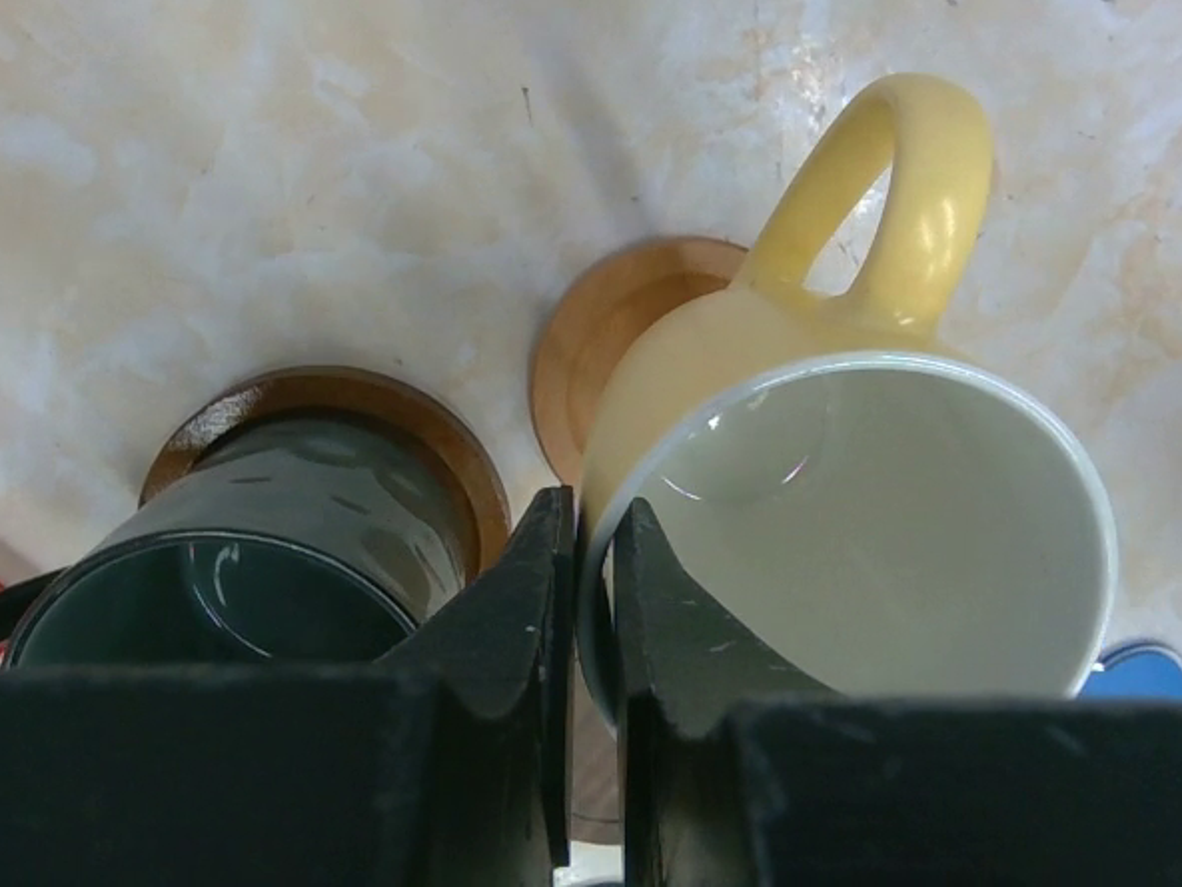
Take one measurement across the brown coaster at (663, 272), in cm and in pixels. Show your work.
True size ≈ 7.0 cm
Edges: (537, 431), (685, 238)
Size in the image = √((685 − 537)² + (431 − 238)²) = 243 px
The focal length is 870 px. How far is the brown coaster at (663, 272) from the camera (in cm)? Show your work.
Depth = focal length × true size / size in the image = 870 × 7.0 / 243 = 25.1 cm
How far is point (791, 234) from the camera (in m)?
0.155
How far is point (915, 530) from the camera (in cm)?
17.4
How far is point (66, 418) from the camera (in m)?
0.249
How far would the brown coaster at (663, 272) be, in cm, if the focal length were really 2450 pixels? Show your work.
Depth = focal length × true size / size in the image = 2450 × 7.0 / 243 = 70.6 cm
